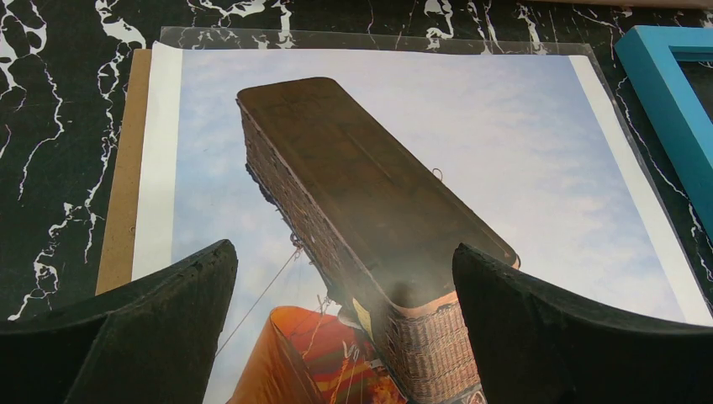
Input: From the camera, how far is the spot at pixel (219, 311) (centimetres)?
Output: 13 centimetres
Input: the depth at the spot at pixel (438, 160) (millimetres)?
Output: 217 millimetres
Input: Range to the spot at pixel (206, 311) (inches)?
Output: 5 inches
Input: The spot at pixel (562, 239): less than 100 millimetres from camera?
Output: no
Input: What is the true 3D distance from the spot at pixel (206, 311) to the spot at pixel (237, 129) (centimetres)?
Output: 12 centimetres
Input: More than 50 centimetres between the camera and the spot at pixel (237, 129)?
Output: no
